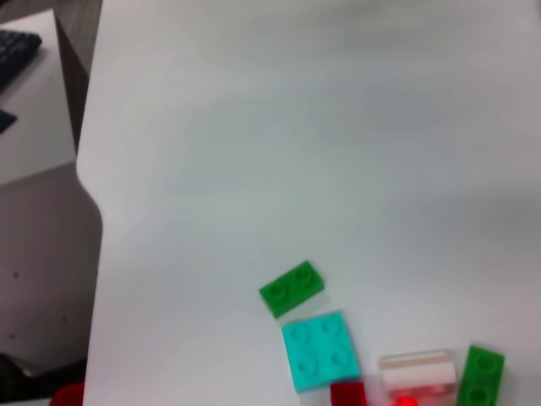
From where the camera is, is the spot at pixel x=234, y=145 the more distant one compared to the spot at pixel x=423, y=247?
Yes
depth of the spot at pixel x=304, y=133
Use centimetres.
I'd say 34.3 centimetres.
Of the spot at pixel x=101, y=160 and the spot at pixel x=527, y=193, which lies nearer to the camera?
The spot at pixel x=527, y=193 is nearer the lens.
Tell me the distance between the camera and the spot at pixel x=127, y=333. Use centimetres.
27.6 centimetres or so.
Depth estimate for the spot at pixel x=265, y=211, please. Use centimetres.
Close to 31.0 centimetres.
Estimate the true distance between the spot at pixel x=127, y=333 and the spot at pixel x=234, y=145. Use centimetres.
About 13.9 centimetres apart.
